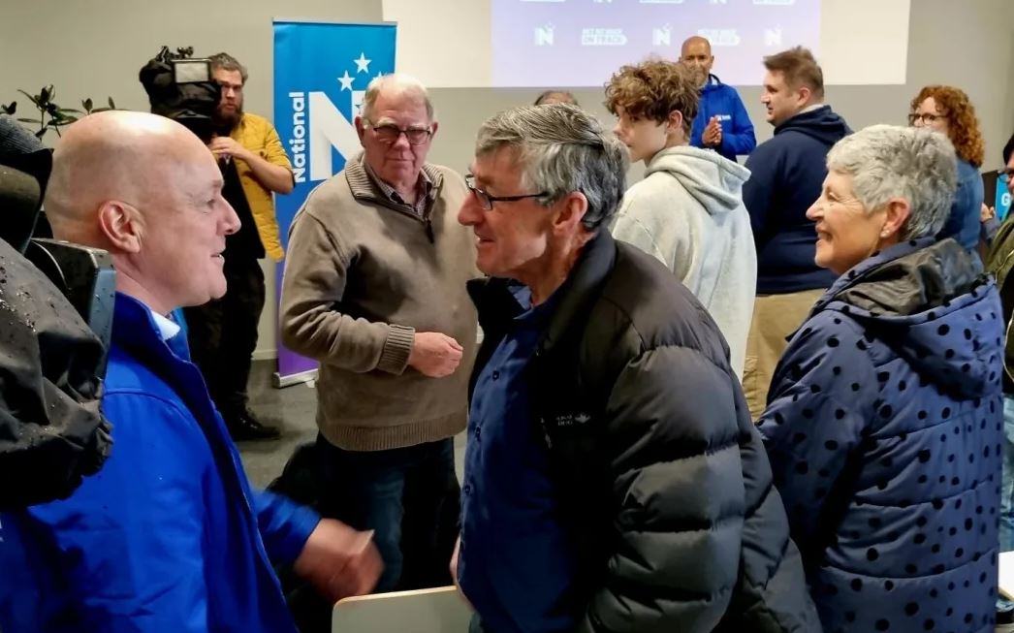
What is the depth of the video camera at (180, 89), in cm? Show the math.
Edges: (191, 47), (192, 131)
Physical size ≈ 27.6 cm
Size in pixels = √((192 − 191)² + (131 − 47)²) = 84 px
Focal length ≈ 830 px
Depth = focal length × physical size / size in pixels = 830 × 27.6 / 84 = 272.7 cm
